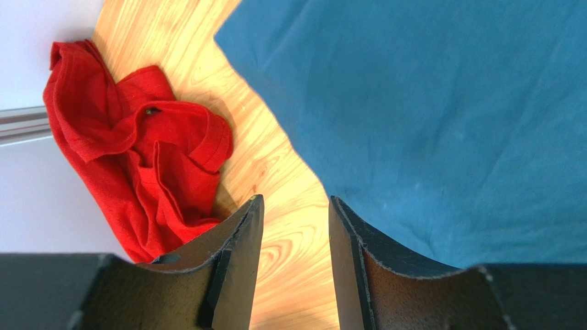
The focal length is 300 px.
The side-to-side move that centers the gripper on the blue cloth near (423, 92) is 8.5 centimeters to the right.
